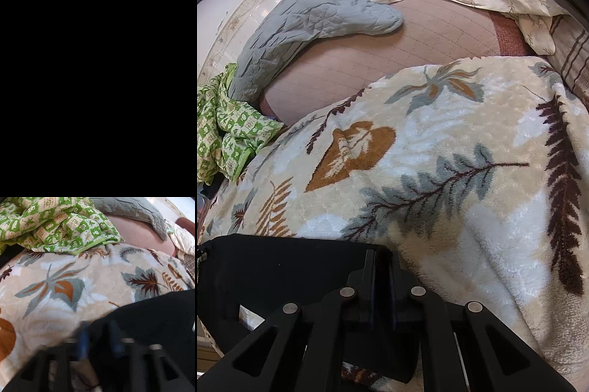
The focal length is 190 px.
Q1. I want to know how far point 269,152 is from the pink mattress @ 375,60. (in cm)
A1. 35.9

Q2. closer to camera: point 269,100 or the pants @ 270,265?
A2. pants @ 270,265

Q3. Give the depth of the pink mattress @ 375,60 relative to the camera. (in cm)
A3. 32.3

